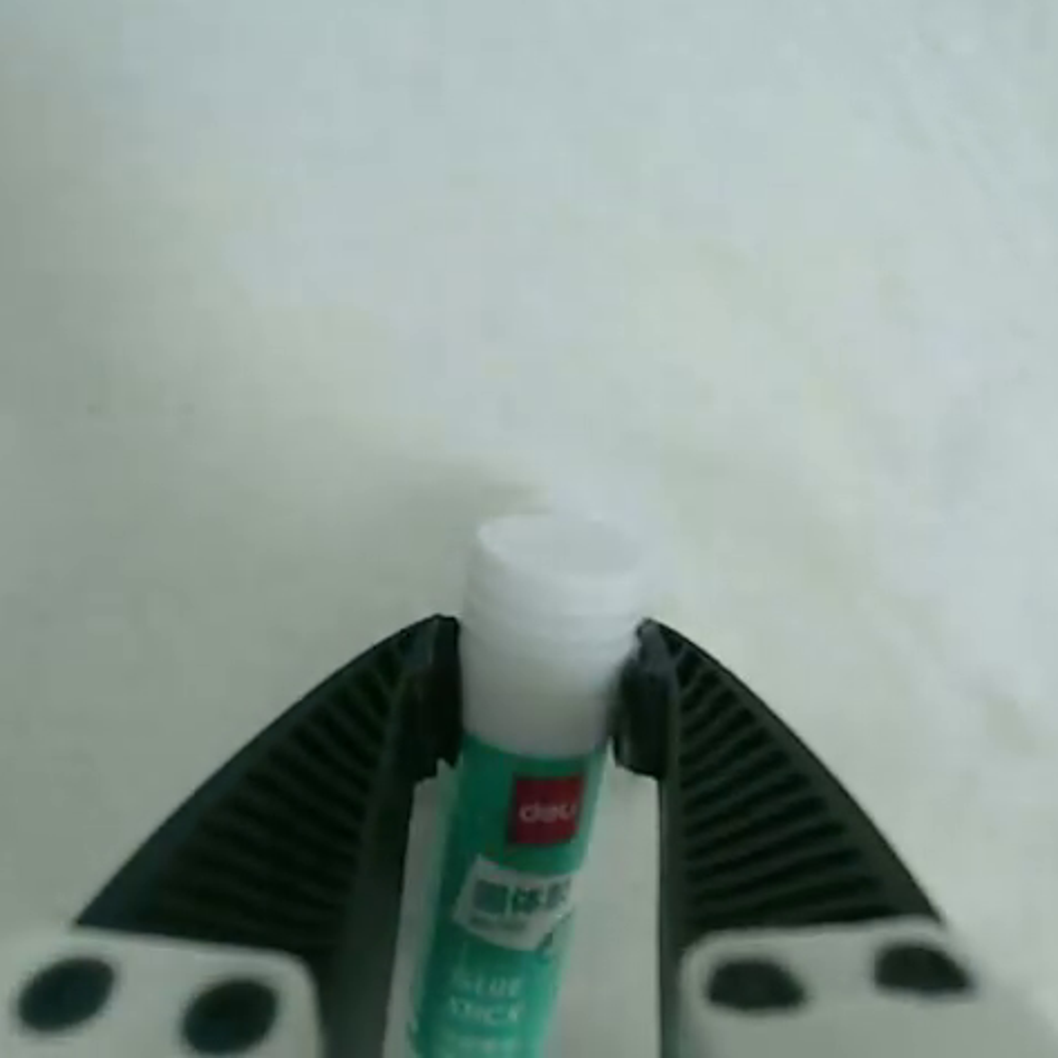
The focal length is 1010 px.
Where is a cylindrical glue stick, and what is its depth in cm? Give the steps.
Location: (555, 605)
Edges: (455, 781), (594, 801)
Apparent size = sqrt((594 - 455)^2 + (801 - 781)^2) = 140 px
Actual size: about 1.8 cm
Depth = focal length * actual size / apparent size = 1010 * 1.8 / 140 = 13.0 cm
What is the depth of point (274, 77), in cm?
13.1
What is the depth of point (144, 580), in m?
0.159
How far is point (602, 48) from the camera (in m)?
0.121
